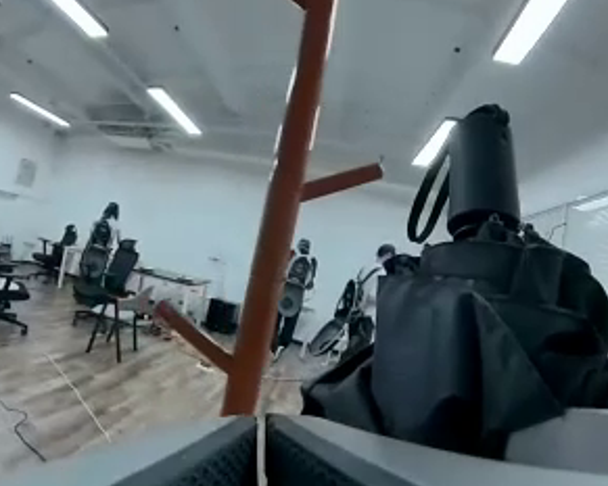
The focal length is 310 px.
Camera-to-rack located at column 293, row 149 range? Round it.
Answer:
0.4 m.
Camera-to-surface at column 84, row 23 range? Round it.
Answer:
2.3 m.
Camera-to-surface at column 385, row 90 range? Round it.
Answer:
4.1 m.
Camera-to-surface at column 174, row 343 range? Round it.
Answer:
3.9 m.
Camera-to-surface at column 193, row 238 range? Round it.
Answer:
5.4 m.
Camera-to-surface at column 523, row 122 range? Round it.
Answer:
3.5 m.
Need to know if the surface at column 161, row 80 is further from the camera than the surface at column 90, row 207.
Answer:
No.
